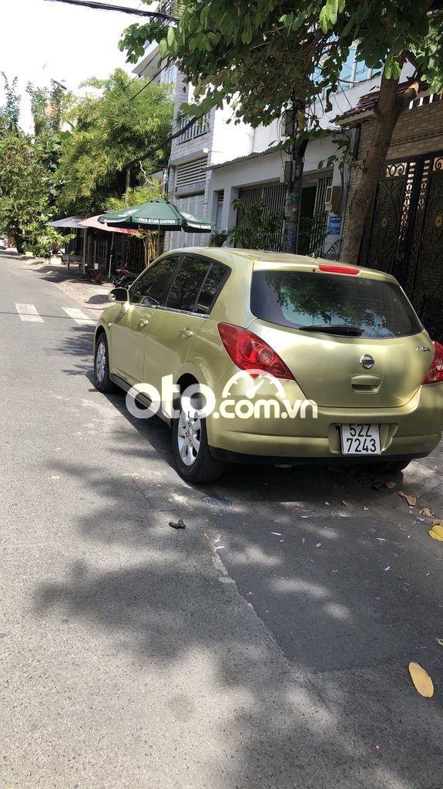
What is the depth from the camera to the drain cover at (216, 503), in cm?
433.0
